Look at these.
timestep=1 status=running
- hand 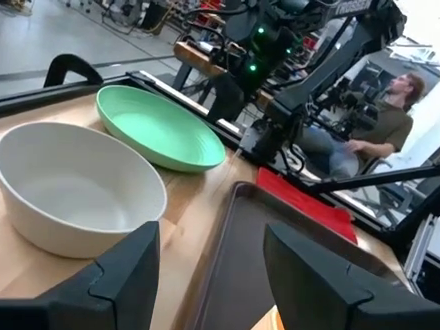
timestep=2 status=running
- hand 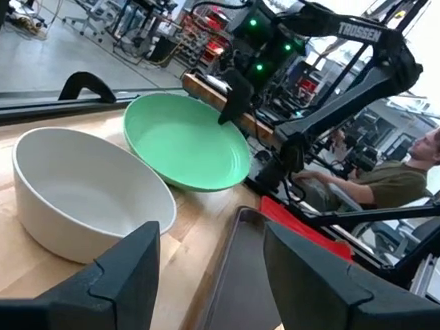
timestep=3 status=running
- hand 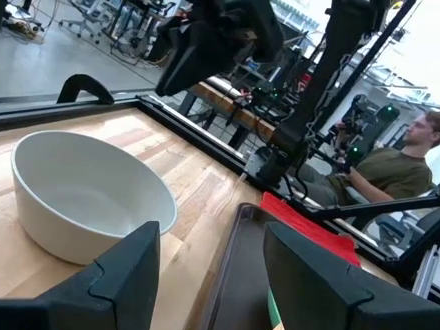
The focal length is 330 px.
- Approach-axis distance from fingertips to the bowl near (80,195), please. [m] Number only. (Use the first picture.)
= 0.26
